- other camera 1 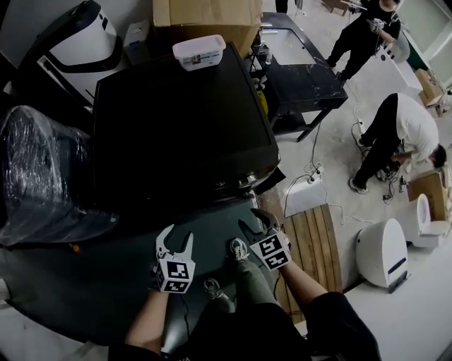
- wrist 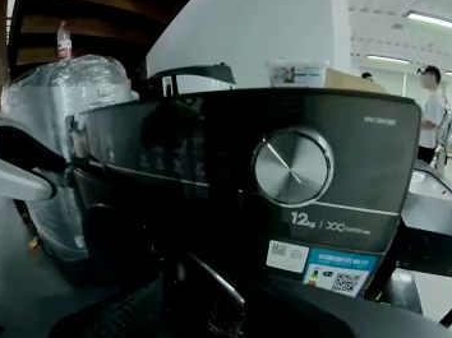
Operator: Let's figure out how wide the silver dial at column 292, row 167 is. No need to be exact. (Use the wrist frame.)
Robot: 6 centimeters.
